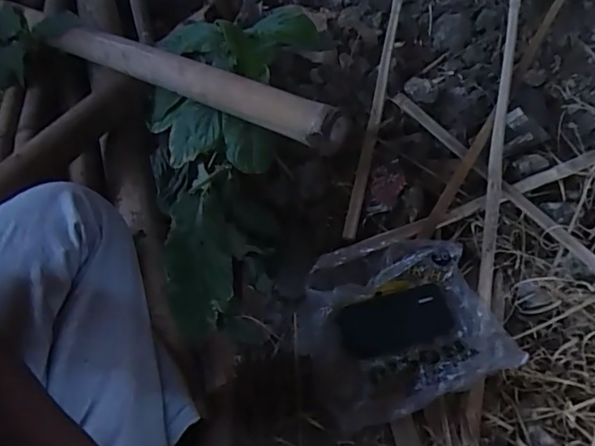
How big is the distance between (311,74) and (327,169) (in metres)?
0.29

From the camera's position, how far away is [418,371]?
28.41 inches

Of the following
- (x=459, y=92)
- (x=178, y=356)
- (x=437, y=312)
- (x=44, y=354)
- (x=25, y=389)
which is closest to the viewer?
(x=25, y=389)

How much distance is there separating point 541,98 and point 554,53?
137 mm

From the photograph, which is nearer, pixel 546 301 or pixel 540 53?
pixel 546 301

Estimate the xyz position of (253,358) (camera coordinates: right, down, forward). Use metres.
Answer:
(-0.060, 0.188, 0.710)

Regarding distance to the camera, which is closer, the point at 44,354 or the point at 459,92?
the point at 44,354

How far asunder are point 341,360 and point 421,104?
1.839ft

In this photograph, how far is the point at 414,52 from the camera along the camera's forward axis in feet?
3.61

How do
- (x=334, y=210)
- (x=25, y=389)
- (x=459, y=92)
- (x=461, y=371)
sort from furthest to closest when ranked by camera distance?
(x=459, y=92) → (x=334, y=210) → (x=461, y=371) → (x=25, y=389)

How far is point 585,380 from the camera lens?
749 mm

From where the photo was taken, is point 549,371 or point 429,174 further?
point 429,174

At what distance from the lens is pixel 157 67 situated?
734 mm

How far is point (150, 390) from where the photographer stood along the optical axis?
0.55 metres

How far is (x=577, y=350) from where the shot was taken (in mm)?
776

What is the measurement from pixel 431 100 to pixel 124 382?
799mm

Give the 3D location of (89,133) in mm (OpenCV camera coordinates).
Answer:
(-322, -139, 790)

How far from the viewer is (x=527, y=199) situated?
902 mm

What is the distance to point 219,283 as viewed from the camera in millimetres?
668

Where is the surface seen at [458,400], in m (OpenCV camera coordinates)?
(0.223, 0.246, 0.712)

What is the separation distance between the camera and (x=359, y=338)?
0.76 metres

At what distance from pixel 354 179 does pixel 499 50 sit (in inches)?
19.31

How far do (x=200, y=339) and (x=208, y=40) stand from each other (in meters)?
0.45
